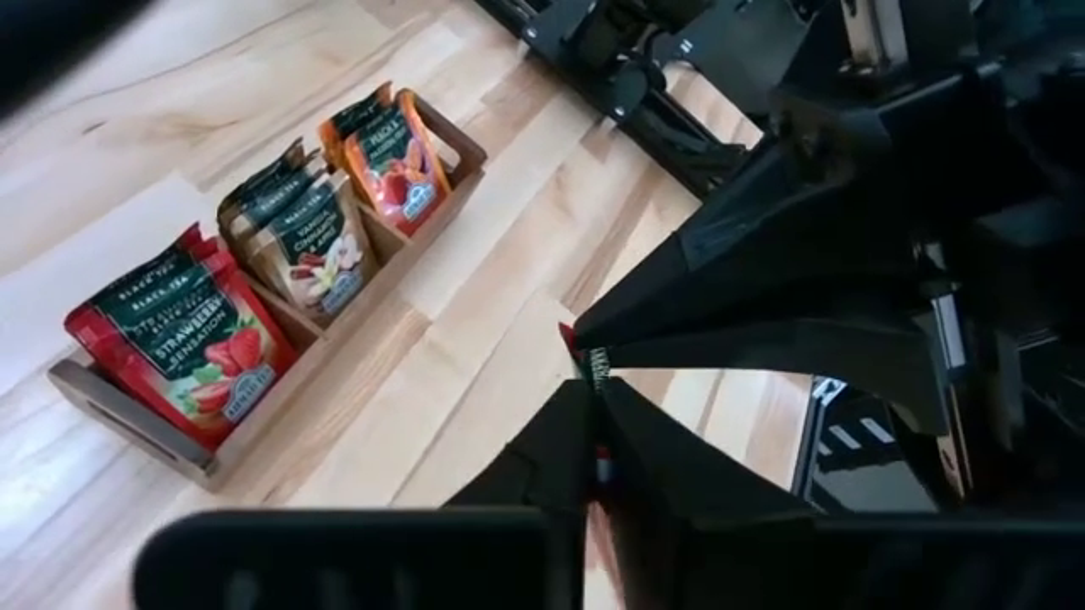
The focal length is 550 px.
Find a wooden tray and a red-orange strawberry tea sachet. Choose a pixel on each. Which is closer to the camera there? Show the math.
Wooden tray: at (92, 392), depth ~ 21.1 cm
Red-orange strawberry tea sachet: at (178, 332), depth ~ 23.6 cm
Comparison: 21.1 < 23.6
Closer: wooden tray
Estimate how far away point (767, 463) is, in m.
0.458
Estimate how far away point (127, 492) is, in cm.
25.6
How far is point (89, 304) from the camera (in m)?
0.214
